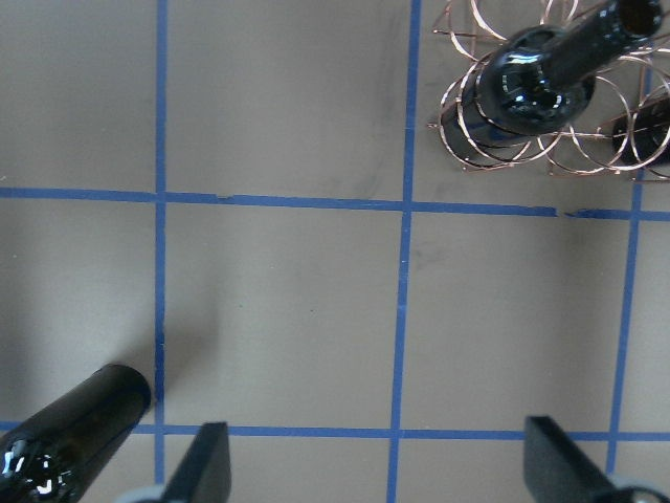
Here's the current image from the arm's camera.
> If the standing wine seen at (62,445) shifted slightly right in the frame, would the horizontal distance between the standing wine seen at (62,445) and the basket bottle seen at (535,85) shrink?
yes
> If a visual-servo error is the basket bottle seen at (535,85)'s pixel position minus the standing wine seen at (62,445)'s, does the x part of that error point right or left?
right
